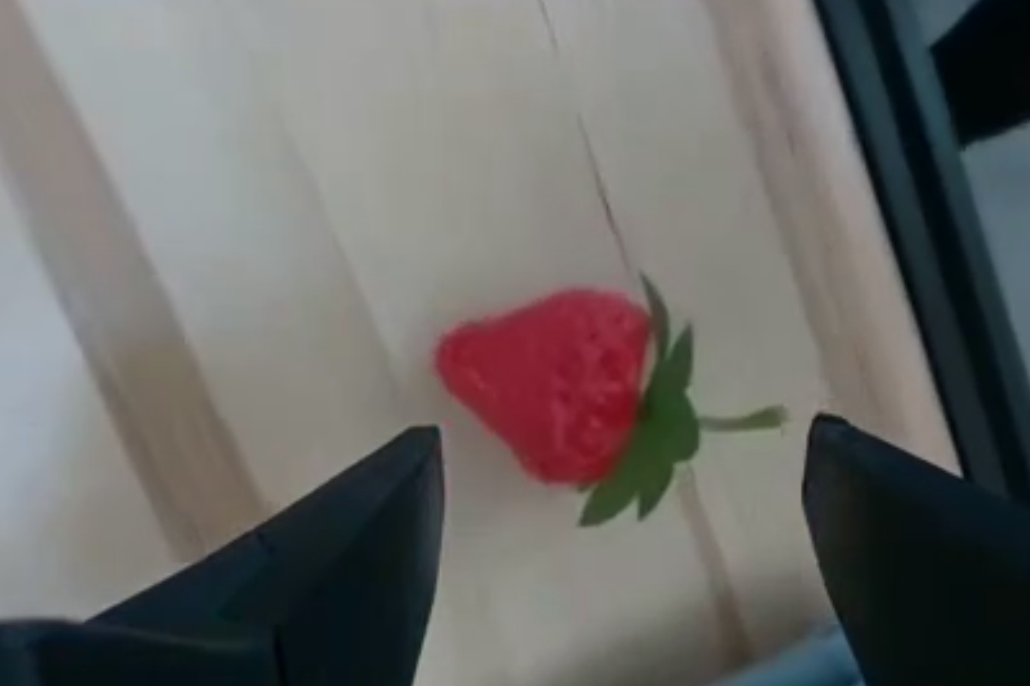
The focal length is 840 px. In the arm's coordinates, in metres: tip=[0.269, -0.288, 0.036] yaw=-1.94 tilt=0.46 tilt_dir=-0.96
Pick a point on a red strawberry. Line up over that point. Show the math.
Red strawberry: pixel (538, 366)
Where the gripper would land: (563, 436)
Error right in the image ≈ -0.003 m
Error up in the image ≈ 0.012 m
Image right, in the arm's axes = (cos(yaw), sin(yaw)) = (cos(-1.94), sin(-1.94)) = (-0.361, -0.933)
Image up, in the arm's axes = (-sin(yaw), cos(yaw)) = (0.933, -0.361)
Move = error right × image right + error up × image up = -0.003 × (-0.361, -0.933) + 0.012 × (0.933, -0.361) = (0.012, -0.002) m
Goal = tip + move = (0.269, -0.288) + (0.012, -0.002) = (0.281, -0.290) m
Distance to move = √(0.012² + (-0.002)²) = 0.012 m
Lined up before moving (within 0.02 m)? 0.012 < 0.02, so yes
